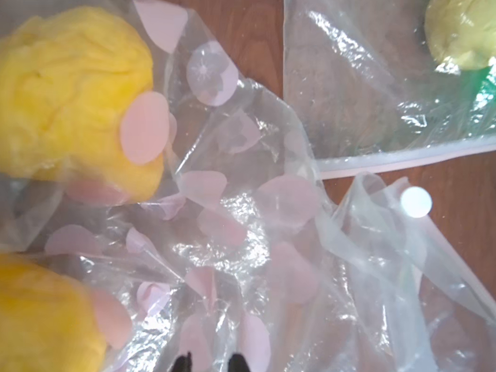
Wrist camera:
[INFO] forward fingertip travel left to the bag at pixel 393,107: 18.3 centimetres.
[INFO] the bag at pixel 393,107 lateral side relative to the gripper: Right.
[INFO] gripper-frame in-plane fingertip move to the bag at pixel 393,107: 14.1 centimetres right; 2.7 centimetres up.
